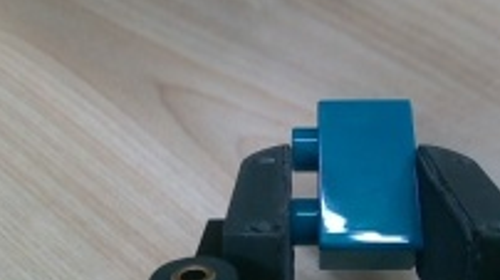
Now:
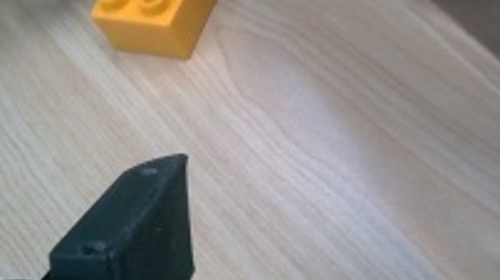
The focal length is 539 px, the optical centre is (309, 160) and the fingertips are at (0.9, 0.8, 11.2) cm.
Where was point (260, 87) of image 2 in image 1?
out of view
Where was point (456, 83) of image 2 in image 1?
out of view
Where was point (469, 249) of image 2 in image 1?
[130, 73]
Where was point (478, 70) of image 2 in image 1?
out of view
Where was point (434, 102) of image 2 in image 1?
out of view
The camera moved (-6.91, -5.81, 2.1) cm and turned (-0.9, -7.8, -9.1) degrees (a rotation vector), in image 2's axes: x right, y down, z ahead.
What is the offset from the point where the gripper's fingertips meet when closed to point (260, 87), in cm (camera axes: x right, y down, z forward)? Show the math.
Match in image 1: out of view, so can't triangulate
Estimated depth ≈ 18.0 cm
Right of the camera = (x − centre x) × depth ÷ focal length = (260 − 309) × 18.0 ÷ 539 = -1.6 cm
Down from the camera = (y − centre y) × depth ÷ focal length = (87 − 160) × 18.0 ÷ 539 = -2.4 cm
Offset = (right, down, depth) − fingertips = (-1.6, -2.4, 18.0) − (0.9, 0.8, 11.2) = (-2.5, -3.2, 6.8) cm
Would closing now pinch that exact spot? no
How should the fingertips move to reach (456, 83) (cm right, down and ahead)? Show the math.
Match in image 1: out of view, so can't triangulate
Estimated depth ≈ 16.8 cm
Right of the camera = (x − centre x) × depth ÷ focal length = (456 − 309) × 16.8 ÷ 539 = 4.6 cm
Down from the camera = (y − centre y) × depth ÷ focal length = (83 − 160) × 16.8 ÷ 539 = -2.4 cm
Offset = (right, down, depth) − fingertips = (4.6, -2.4, 16.8) − (0.9, 0.8, 11.2) = (3.7, -3.2, 5.6) cm
Would closing now pinch that exact spot? no
